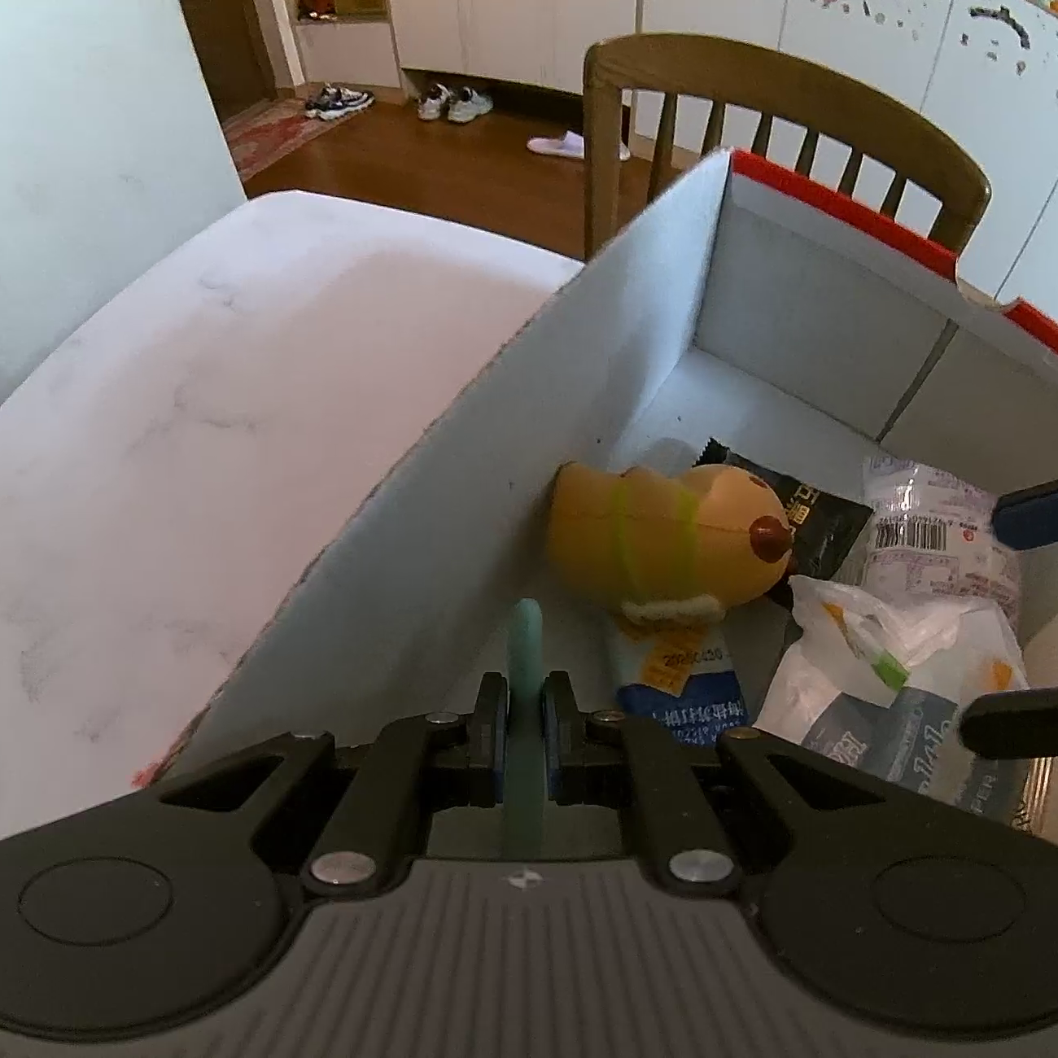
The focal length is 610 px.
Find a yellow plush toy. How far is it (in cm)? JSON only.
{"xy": [657, 548], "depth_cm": 16.9}
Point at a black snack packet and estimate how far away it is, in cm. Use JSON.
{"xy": [829, 523], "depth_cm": 19.4}
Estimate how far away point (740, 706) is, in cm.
17.7
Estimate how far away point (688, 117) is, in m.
1.433
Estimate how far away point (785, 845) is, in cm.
6.4
